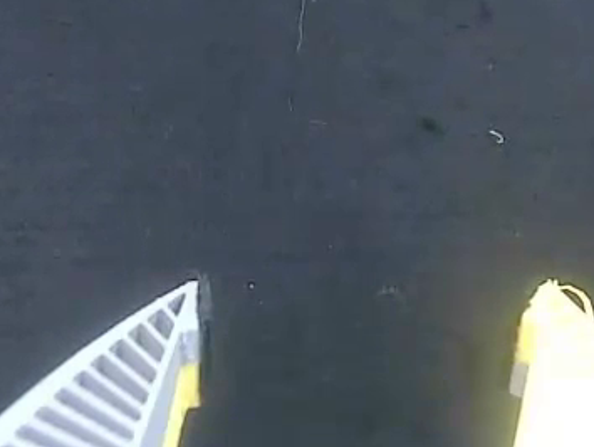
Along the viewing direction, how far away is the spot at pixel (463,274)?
0.327 metres

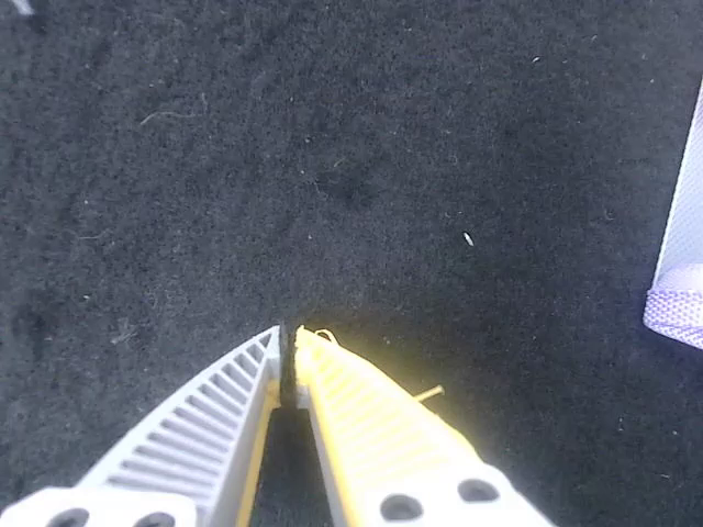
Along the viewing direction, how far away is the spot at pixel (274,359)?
0.112 metres

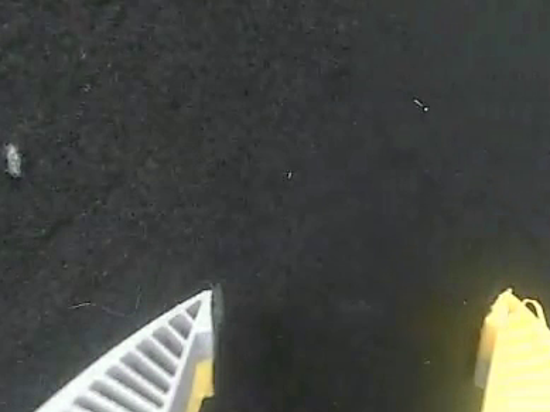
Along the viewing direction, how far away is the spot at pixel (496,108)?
0.241 metres

